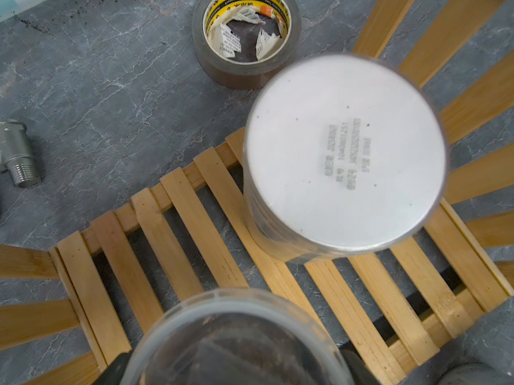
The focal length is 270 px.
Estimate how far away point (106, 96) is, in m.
0.257
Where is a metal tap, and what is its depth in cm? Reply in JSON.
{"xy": [6, 154], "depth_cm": 22.3}
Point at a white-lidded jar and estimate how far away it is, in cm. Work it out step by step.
Pixel: (347, 162)
Endpoints: (334, 53), (353, 255)
Apparent size = sqrt((353 - 334)**2 + (255 - 53)**2) = 203 px
Real size ~ 8.5 cm
Distance from the camera = focal length * real size / apparent size = 270 * 8.5 / 203 = 11.3 cm
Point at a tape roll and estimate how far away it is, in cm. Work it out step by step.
Pixel: (237, 75)
Endpoints: (192, 36), (299, 37)
Apparent size = sqrt((299 - 192)**2 + (37 - 36)**2) = 107 px
Real size ~ 9.7 cm
Distance from the camera = focal length * real size / apparent size = 270 * 9.7 / 107 = 24.5 cm
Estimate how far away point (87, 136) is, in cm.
24.9
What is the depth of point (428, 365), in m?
0.207
